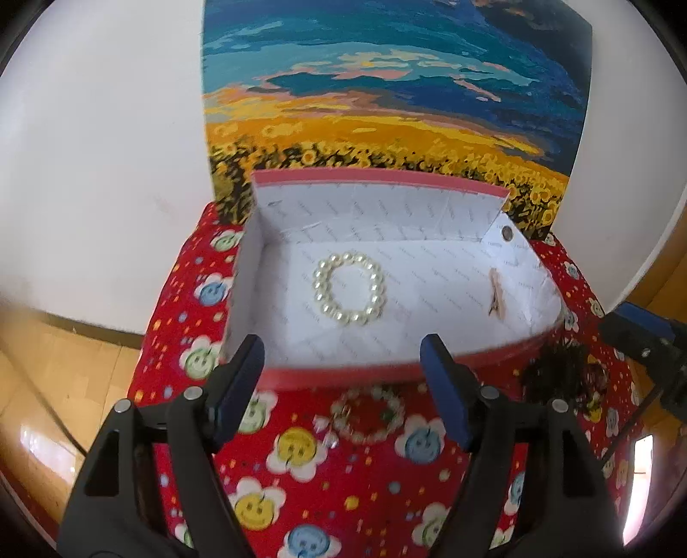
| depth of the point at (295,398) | 17 cm |
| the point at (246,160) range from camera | 26 cm |
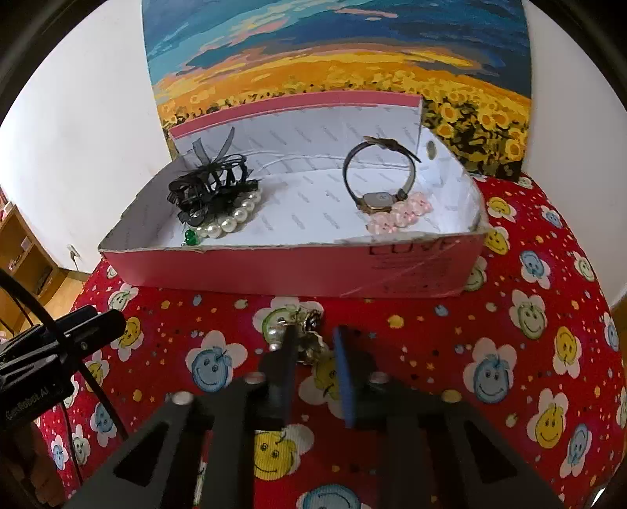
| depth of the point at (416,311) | 13 cm |
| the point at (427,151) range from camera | 19 cm |
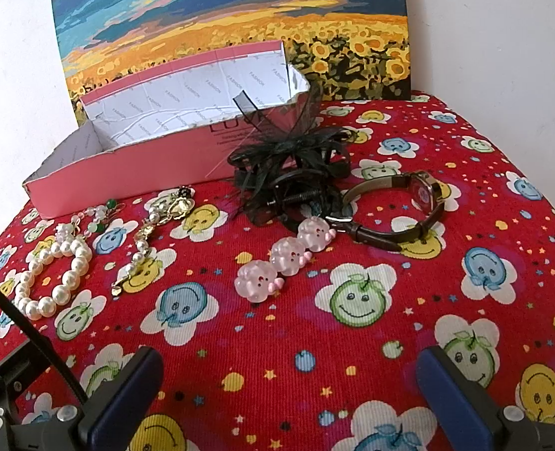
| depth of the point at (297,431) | 9 cm |
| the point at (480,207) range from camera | 17 cm |
